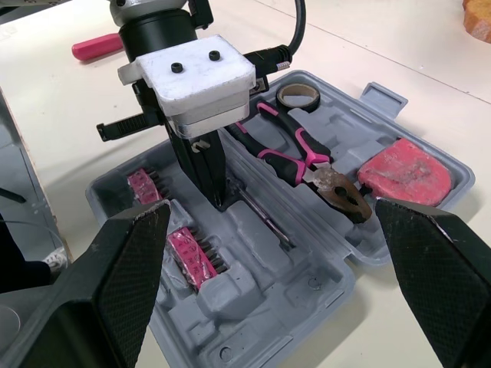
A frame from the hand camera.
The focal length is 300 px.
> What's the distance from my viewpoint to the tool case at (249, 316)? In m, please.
0.190
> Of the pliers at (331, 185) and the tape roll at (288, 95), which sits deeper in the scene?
tape roll
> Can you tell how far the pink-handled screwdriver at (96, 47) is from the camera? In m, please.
0.417
